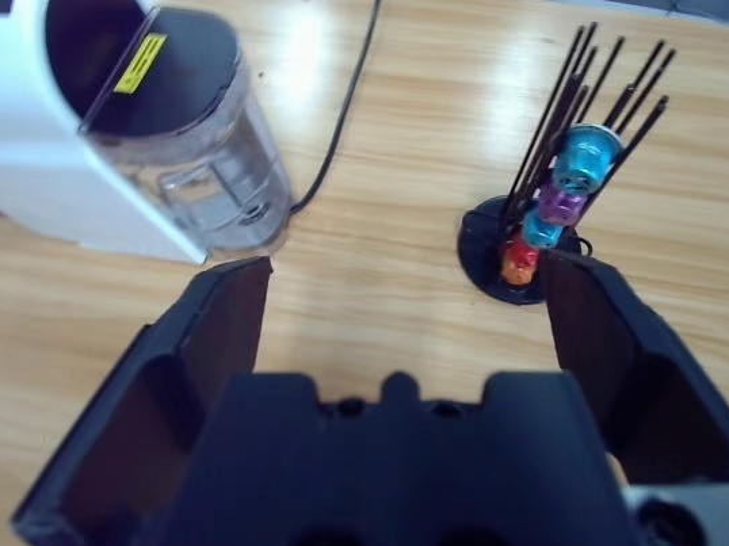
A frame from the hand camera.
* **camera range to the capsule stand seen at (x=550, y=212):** 23.4 cm
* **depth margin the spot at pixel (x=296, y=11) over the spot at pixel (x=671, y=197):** 14.5 cm
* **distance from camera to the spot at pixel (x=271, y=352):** 34.6 cm
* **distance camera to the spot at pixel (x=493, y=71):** 45.2 cm
